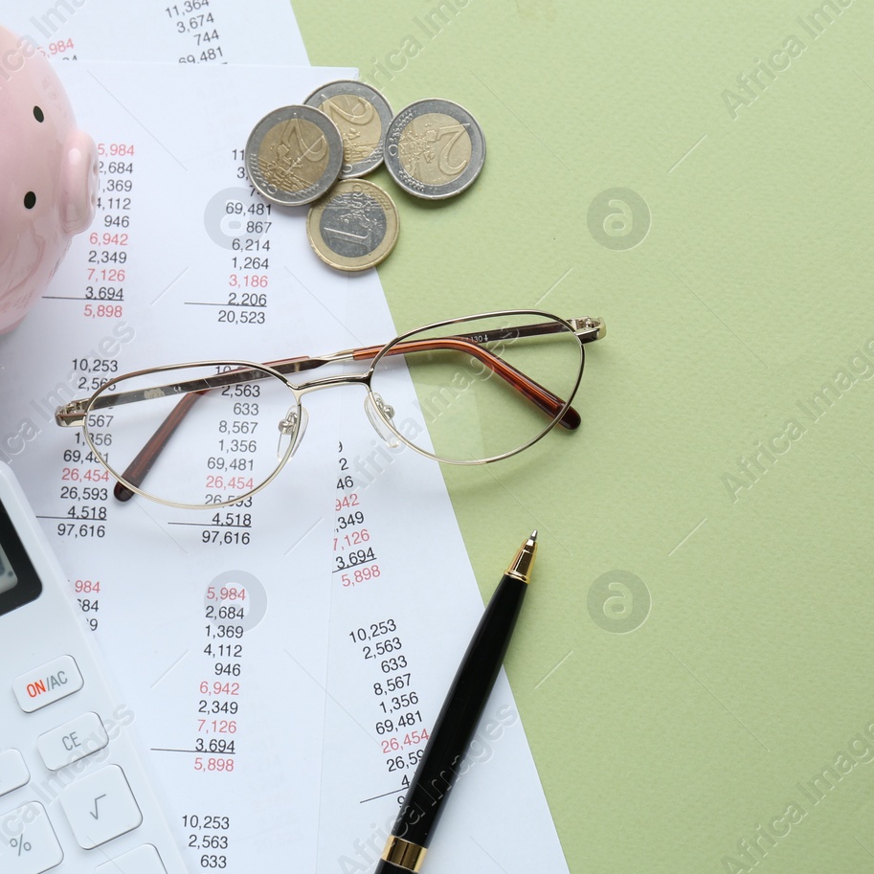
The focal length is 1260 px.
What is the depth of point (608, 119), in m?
0.346
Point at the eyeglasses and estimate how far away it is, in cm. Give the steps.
Position in the image: (401, 383)
Opposite edges: (60, 424), (585, 360)
Apparent size = √((585 - 60)² + (424 - 360)²) = 529 px
Physical size ≈ 14.0 cm
Distance from the camera = focal length × physical size / apparent size = 1260 × 14.0 / 529 = 33.3 cm
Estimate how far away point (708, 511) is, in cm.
33.6
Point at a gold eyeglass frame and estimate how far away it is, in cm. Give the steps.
Position in the image: (304, 388)
Opposite edges: (60, 424), (603, 332)
Apparent size = √((603 - 60)² + (424 - 332)²) = 551 px
Physical size ≈ 14.4 cm
Distance from the camera = focal length × physical size / apparent size = 1260 × 14.4 / 551 = 32.9 cm
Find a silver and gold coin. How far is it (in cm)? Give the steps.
Position in the image: (435, 148)
Opposite edges: (386, 145), (485, 153)
Apparent size = √((485 - 386)² + (153 - 145)²) = 99 px
Physical size ≈ 2.7 cm
Distance from the camera = focal length × physical size / apparent size = 1260 × 2.7 / 99 = 34.4 cm
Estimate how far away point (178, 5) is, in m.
0.346
